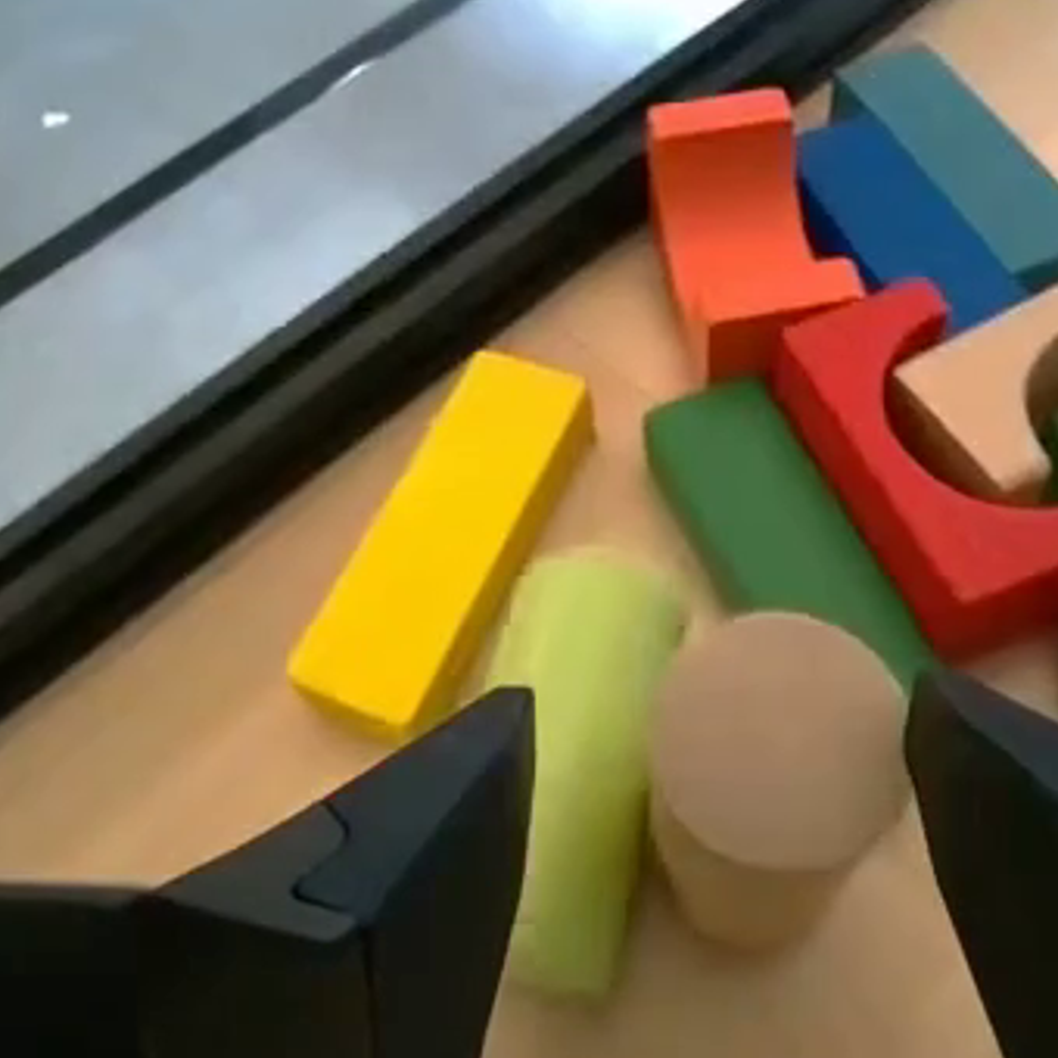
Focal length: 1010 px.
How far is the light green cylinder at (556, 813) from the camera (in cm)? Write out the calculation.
Actual size ≈ 6.5 cm
Opposite edges: (524, 984), (605, 553)
Size in the image = √((605 - 524)² + (984 - 553)²) = 439 px
Distance from the camera = focal length × actual size / size in the image = 1010 × 6.5 / 439 = 15.0 cm
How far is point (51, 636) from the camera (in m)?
0.19
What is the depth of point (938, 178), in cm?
21.7
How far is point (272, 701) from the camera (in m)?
0.19
